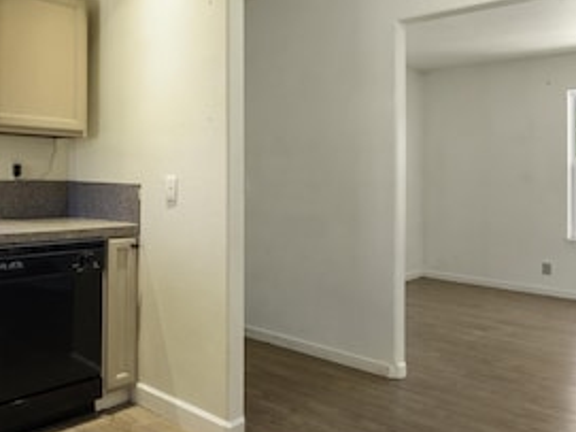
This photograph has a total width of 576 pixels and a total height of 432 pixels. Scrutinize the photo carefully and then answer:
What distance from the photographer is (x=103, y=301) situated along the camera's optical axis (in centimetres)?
280

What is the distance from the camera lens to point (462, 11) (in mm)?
3693

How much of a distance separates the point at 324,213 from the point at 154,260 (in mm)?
1584

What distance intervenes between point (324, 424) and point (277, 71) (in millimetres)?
2521

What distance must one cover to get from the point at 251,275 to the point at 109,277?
1.87m

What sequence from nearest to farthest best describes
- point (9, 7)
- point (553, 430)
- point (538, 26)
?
point (9, 7)
point (553, 430)
point (538, 26)

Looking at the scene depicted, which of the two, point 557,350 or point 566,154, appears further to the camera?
point 566,154

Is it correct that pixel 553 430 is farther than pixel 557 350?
No

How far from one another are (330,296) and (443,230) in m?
3.94

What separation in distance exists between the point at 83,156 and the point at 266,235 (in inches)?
68.0

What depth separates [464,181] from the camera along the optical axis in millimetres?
7592

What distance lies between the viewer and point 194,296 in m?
2.81

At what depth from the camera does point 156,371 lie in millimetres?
2967

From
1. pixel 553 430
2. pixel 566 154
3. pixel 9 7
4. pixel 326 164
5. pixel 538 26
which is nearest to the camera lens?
pixel 9 7

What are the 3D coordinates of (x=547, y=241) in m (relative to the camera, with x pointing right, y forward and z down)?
(2.63, 7.13, 0.22)

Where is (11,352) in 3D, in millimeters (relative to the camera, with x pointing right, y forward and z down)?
(-1249, 2364, 627)

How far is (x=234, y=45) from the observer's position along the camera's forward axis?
2.65 meters

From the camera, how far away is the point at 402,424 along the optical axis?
10.5 ft

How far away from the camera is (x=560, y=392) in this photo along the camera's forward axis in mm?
3933

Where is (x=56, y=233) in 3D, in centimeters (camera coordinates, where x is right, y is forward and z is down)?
(-110, 250, 9)

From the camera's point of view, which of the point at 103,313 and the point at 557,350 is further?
the point at 557,350

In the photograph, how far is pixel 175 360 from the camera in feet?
9.48

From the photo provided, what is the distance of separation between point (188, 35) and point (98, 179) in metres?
1.03
